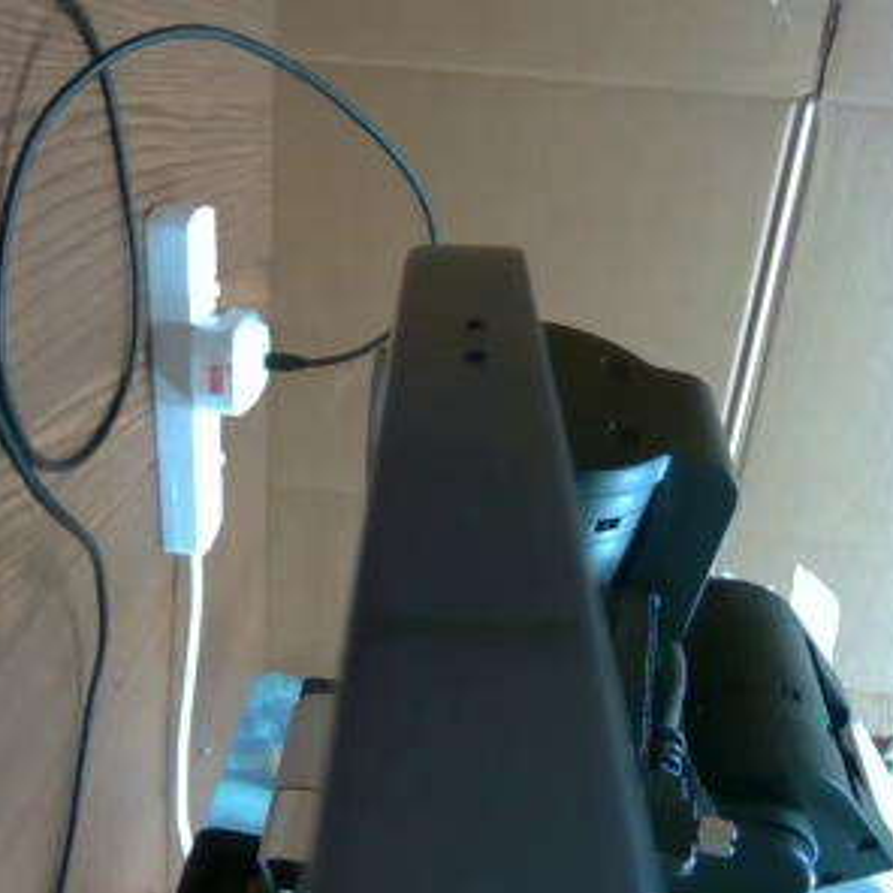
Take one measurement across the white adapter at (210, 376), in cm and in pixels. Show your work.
Real span ≈ 6.2 cm
Edge pixels: (156, 380), (267, 373)
Span in the image = √((267 − 156)² + (380 − 373)²) = 111 px
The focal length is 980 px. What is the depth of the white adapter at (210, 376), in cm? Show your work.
Distance = focal length × real span / span in the image = 980 × 6.2 / 111 = 54.7 cm
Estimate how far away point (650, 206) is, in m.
0.84
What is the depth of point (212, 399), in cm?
53.9
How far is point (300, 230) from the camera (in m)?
0.88
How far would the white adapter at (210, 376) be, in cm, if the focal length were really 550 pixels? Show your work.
Distance = focal length × real span / span in the image = 550 × 6.2 / 111 = 30.7 cm
